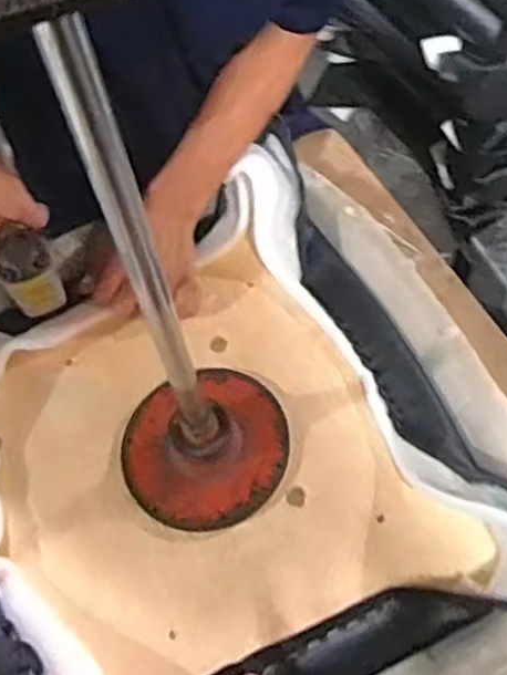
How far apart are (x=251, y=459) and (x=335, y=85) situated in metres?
0.940

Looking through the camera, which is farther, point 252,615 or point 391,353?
point 391,353

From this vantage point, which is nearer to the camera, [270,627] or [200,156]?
[270,627]

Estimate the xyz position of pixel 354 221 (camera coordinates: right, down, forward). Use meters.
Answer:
(0.108, -0.123, 0.799)

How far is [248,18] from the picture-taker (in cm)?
67.8

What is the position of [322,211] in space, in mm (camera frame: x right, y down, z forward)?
(75, -135, 809)

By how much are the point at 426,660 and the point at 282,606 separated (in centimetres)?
12.2

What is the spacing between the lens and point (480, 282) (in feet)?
3.996

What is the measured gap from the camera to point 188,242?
2.588 ft

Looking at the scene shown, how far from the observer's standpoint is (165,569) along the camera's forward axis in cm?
67.9

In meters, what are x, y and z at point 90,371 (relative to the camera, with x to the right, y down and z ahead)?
(-0.151, 0.029, 0.759)

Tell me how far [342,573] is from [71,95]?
0.475 m

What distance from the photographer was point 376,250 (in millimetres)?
785

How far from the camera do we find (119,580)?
2.219 ft

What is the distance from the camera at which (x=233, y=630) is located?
651 millimetres

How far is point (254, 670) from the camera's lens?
63.5 centimetres

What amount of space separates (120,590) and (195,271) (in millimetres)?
299

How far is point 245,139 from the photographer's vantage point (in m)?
0.790

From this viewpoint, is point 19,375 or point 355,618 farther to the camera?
point 19,375

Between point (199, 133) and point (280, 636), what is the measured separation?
0.468m

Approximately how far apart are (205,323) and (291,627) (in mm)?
292
